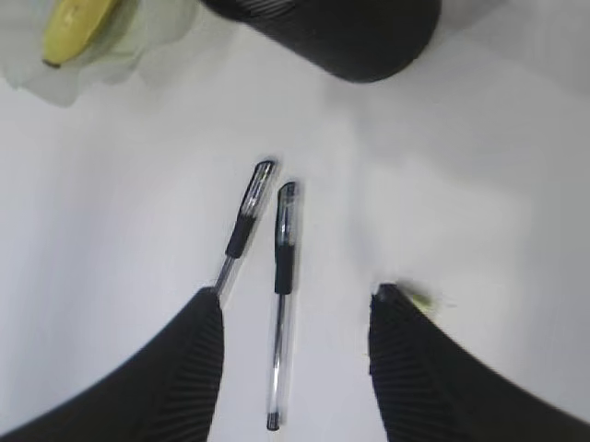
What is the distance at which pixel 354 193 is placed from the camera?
258 millimetres

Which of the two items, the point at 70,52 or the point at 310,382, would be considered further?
the point at 70,52

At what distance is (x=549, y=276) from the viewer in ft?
0.686

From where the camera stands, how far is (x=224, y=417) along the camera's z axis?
0.303 metres

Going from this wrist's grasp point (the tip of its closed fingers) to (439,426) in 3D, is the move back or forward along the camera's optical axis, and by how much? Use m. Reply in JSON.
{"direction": "back", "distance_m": 0.053}

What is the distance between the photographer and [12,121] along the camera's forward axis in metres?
0.449

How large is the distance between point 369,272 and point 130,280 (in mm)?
199

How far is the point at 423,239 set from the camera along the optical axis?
0.238 metres

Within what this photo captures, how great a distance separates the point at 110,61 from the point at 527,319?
11.37 inches

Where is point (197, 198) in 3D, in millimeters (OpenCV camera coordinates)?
(-70, -4, 319)

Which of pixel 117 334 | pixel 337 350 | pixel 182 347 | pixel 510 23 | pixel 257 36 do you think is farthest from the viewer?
pixel 117 334

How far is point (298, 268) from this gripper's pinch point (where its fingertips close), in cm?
15.5

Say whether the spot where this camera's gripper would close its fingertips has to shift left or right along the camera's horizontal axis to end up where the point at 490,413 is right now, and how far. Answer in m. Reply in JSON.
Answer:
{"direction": "right", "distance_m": 0.029}

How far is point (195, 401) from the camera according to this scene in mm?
92

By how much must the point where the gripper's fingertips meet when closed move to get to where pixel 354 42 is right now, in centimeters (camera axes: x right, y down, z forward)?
(2.6, -9.6, 7.8)

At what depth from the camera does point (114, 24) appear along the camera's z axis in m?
0.360

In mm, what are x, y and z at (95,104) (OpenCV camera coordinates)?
(-169, -83, 382)

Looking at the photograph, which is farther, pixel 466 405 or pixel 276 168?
pixel 276 168

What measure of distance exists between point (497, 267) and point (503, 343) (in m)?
0.036

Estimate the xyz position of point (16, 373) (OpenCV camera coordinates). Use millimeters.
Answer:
(-271, 163, 438)

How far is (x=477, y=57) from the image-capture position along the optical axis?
0.227 metres

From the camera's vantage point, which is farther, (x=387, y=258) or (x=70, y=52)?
(x=70, y=52)

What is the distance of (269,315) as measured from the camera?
11.23 inches

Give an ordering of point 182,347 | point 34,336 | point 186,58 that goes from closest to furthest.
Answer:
point 182,347
point 186,58
point 34,336

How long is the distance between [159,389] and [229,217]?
23.3 cm

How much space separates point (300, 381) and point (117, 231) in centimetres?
19.1
